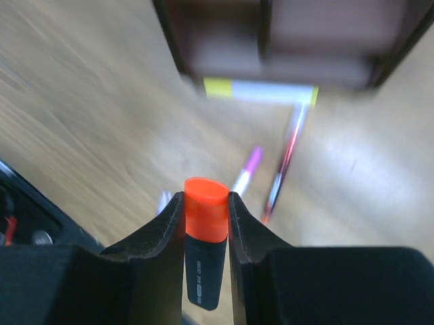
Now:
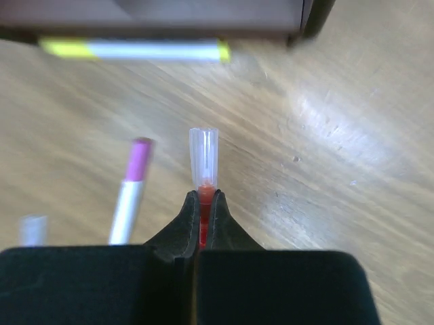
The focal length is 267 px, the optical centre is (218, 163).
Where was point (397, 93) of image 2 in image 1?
[422, 133]
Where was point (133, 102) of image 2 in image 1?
[248, 122]
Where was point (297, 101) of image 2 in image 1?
[355, 133]
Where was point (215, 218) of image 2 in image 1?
on the gripper
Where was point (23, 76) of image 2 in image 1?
[180, 99]
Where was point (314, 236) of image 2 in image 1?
[358, 226]
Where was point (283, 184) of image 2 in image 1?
[340, 186]
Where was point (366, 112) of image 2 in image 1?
[401, 144]
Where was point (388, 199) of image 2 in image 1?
[414, 204]
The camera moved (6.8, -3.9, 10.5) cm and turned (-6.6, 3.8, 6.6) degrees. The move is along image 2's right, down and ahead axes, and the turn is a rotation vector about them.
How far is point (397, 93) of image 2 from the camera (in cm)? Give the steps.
In image 1: (422, 133)
Lens distortion: small
Without the rotation = (422, 133) rotated by (6.6, -3.8, -6.6) degrees = (393, 82)
Parallax in y = 82 - 93 = -11 px
Pixels from centre = 82 - 163 = -81 px
Depth = (focal length * move down - pixels from centre * move ahead) / parallax = (267 * (-3.9) - (-81) * 10.5) / (-11) = (-1041.3 - (-850.5)) / (-11) = -190.8 / (-11) = 17.3 cm
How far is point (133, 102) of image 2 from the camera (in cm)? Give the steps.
In image 1: (248, 122)
Lens distortion: small
Without the rotation = (248, 122) rotated by (6.6, -3.8, -6.6) degrees = (224, 88)
Parallax in x = 224 - 133 = 91 px
Pixels from centre = 224 - 218 = 6 px
Depth = (focal length * move right - pixels from centre * move ahead) / parallax = (267 * 6.8 - 6 * 10.5) / 91 = (1815.6 - 63) / 91 = 1752.6 / 91 = 19.3 cm
